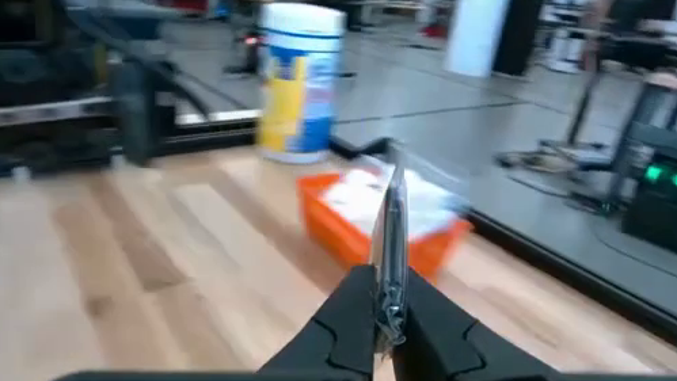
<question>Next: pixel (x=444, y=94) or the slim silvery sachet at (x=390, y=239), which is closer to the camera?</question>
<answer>slim silvery sachet at (x=390, y=239)</answer>
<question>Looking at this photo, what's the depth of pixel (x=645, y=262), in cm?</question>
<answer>227.9</answer>
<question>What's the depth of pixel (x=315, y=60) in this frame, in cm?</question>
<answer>59.3</answer>
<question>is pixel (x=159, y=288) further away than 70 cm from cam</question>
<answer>Nope</answer>
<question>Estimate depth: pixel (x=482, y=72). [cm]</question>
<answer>596.2</answer>
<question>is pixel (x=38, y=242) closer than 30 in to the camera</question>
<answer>Yep</answer>
